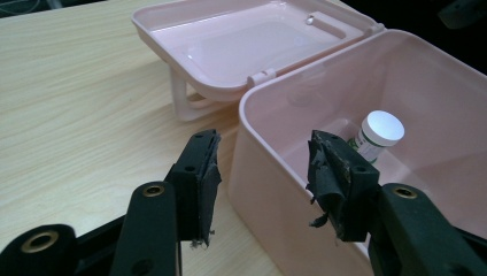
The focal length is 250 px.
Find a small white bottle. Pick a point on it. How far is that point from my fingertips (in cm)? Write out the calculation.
Where the fingertips would meet: at (264, 154), depth ≈ 11.4 cm
Small white bottle: at (380, 132), depth ≈ 25.6 cm
Forward = object depth - fingertip depth = 25.6 - 11.4 = 14.2 cm
Right of the fingertips ≈ 13.2 cm
Down from the fingertips ≈ -1.3 cm
Total distance = √(forward² + right² + down²) = √(14.2² + 13.2² + (-1.3)²) = 19.4 cm
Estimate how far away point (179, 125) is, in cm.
29.4
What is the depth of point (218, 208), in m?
0.242
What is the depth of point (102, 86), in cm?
31.3
